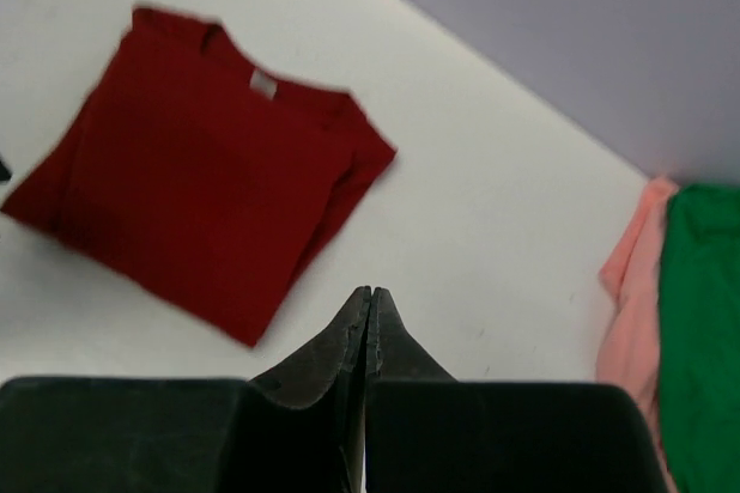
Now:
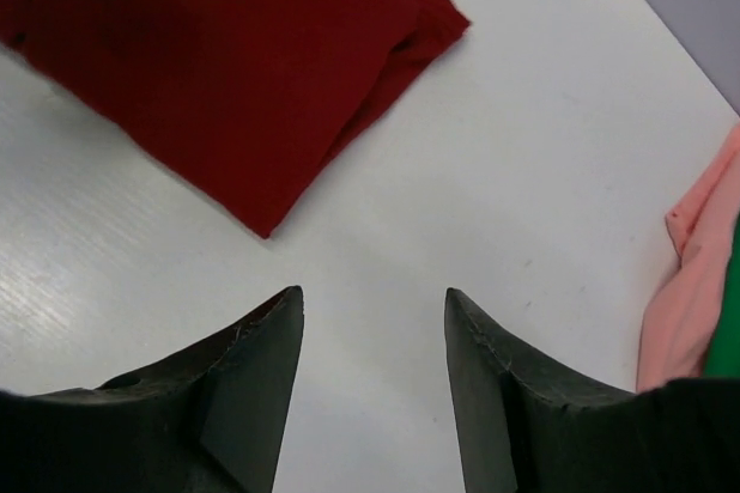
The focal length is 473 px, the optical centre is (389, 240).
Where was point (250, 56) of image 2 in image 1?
[227, 207]
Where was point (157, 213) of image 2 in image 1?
[165, 340]
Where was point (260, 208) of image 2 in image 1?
[246, 324]
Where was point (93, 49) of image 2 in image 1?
[109, 224]
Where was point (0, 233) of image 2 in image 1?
hidden
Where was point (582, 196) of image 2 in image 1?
[519, 269]
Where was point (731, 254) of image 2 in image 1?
[658, 297]
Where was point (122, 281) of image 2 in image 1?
hidden
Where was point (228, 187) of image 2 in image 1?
[218, 311]
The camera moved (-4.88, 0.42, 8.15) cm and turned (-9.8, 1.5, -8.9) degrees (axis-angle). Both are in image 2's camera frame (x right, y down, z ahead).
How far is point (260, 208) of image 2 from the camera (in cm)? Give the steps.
Match in image 1: (246, 324)
Lens distortion: small
Without the rotation = (246, 324) rotated by (9.8, -1.5, 8.9) degrees = (229, 219)
Parallax in x = 229 − 260 = -31 px
Pixels from centre = 229 − 389 = -160 px
Depth = (focal length × move right − pixels from centre × move ahead) / parallax = (473 × (-4.88) − (-160) × 8.15) / (-31) = (-2308.24 − (-1304)) / (-31) = -1004.24 / (-31) = 32.4 cm
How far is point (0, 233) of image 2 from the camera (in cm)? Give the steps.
Match in image 1: hidden, so can't triangulate
Depth ≈ 28.4 cm
